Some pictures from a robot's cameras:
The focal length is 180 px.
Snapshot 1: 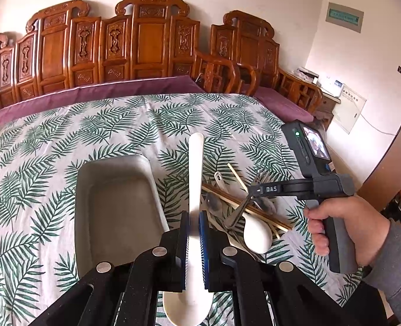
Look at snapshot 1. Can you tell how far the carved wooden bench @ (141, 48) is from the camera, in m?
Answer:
That's 1.02 m.
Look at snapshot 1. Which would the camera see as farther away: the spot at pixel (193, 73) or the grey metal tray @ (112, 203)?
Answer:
The spot at pixel (193, 73) is deeper.
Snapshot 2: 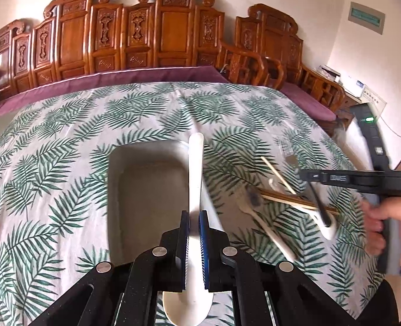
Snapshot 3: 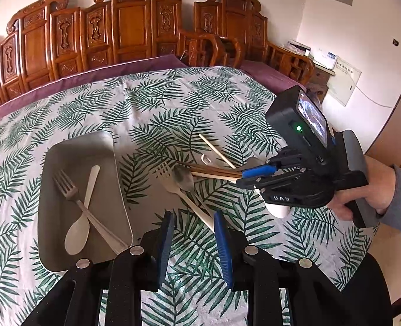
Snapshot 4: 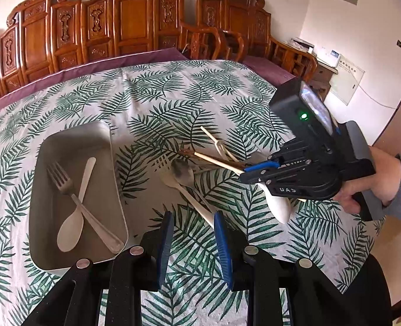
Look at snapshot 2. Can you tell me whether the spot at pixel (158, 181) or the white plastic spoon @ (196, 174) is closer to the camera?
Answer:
The white plastic spoon @ (196, 174) is the nearer one.
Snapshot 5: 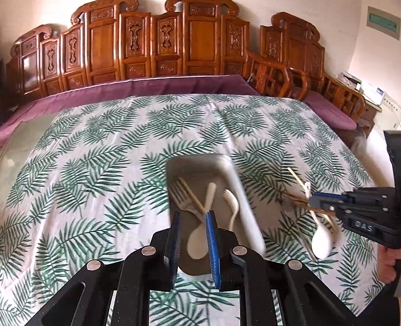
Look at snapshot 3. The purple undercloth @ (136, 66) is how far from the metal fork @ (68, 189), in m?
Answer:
roughly 0.98 m
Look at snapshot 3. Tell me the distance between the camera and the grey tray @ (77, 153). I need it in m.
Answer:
Roughly 0.26 m.
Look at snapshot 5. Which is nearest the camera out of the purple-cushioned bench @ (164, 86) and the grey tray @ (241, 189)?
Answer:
It looks like the grey tray is nearer.
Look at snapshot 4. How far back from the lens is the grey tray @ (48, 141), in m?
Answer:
0.21 m from the camera.
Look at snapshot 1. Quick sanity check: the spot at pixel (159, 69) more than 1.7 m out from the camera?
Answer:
no
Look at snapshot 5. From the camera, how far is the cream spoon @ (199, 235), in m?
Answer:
0.27 m.
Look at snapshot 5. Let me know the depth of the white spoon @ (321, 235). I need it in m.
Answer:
Approximately 0.26 m.
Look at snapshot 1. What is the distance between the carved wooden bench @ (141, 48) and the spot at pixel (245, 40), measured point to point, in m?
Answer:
I get 0.83 m.
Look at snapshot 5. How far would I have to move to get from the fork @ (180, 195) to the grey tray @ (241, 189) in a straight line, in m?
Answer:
It comes to 0.11 m.
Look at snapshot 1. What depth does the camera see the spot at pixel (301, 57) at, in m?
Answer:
Roughly 1.56 m from the viewpoint.
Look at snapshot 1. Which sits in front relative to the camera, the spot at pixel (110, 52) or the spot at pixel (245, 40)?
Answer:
The nearer one is the spot at pixel (110, 52).
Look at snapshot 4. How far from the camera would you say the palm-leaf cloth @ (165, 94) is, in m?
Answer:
About 0.42 m from the camera.
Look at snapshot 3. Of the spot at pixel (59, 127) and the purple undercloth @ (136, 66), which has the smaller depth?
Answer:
The closer one is the spot at pixel (59, 127).
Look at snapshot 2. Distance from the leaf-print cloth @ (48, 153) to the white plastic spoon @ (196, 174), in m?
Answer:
Estimated: 0.36 m.
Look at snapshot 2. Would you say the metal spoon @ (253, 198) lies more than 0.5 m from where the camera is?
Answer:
no
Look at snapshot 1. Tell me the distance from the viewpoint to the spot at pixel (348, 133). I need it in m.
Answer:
Approximately 1.37 m.
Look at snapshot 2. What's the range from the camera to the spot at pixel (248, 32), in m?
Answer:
Maybe 1.10 m.
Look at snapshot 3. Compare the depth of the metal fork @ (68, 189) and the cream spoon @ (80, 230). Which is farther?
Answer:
The farther one is the metal fork.
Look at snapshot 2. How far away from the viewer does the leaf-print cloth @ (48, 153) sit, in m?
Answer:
That's 0.29 m.
